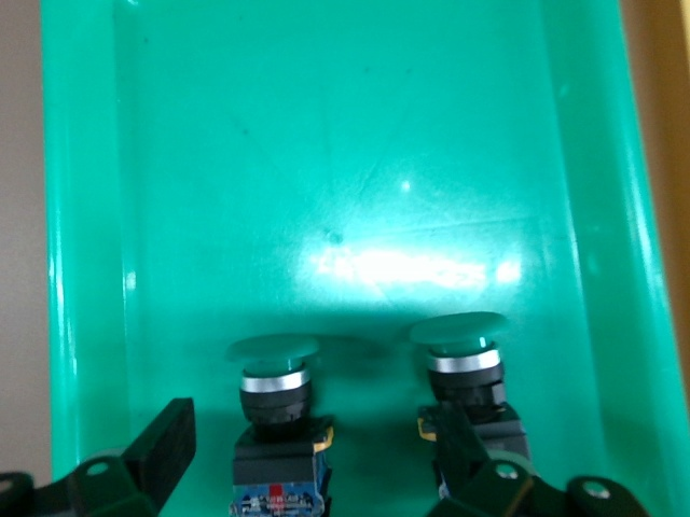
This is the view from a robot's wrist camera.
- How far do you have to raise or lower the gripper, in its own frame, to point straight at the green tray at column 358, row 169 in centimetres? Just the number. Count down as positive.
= -9.8
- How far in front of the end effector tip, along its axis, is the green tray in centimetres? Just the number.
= 4.4
